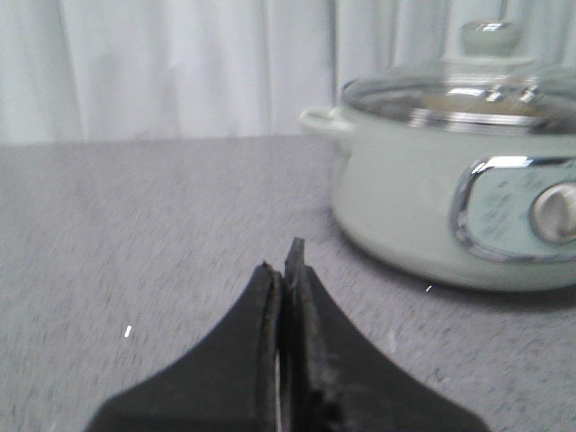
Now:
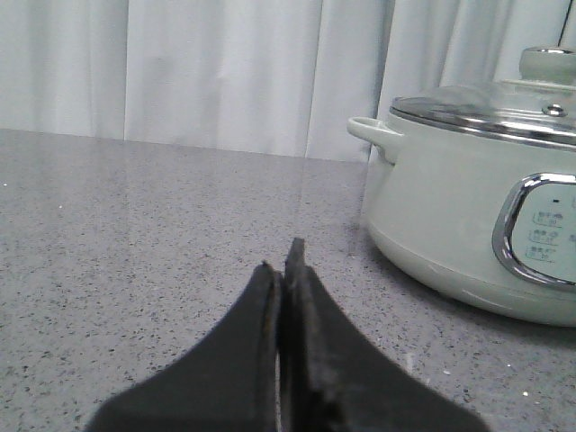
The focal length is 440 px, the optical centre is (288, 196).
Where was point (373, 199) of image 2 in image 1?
[337, 187]
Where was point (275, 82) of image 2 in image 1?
[231, 64]
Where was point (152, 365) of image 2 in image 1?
hidden
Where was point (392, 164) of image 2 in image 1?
[348, 156]
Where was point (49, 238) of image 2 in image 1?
[23, 268]
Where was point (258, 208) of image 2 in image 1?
[229, 202]
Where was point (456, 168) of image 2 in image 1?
[411, 158]
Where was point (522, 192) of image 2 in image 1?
[470, 178]
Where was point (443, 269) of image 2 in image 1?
[408, 253]
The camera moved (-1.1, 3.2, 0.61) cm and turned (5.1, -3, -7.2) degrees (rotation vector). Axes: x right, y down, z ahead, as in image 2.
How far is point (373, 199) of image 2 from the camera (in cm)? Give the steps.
Match in image 1: (337, 187)
Lens distortion: small
Without the rotation = (337, 187) rotated by (-5.1, 3, 7.2) degrees = (359, 234)
Shift in y = 234 - 199 = 35 px
Pixels from centre = 234 - 196 = 38 px
Depth = (focal length · move down - pixels from centre · move ahead) / shift = (440 · 3.2 - 38 · 0.61) / 35 = (1408 - 23.18) / 35 = 1384.82 / 35 = 39.6 cm
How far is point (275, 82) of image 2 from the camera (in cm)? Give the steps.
Match in image 1: (231, 64)
Lens distortion: small
Without the rotation = (231, 64) rotated by (-5.1, 3, 7.2) degrees = (269, 102)
Shift in y = 102 - 82 = 20 px
Pixels from centre = 102 - 196 = -94 px
Depth = (focal length · move down - pixels from centre · move ahead) / shift = (440 · 3.2 - (-94) · 0.61) / 20 = (1408 - (-57.34)) / 20 = 1465.34 / 20 = 73.3 cm
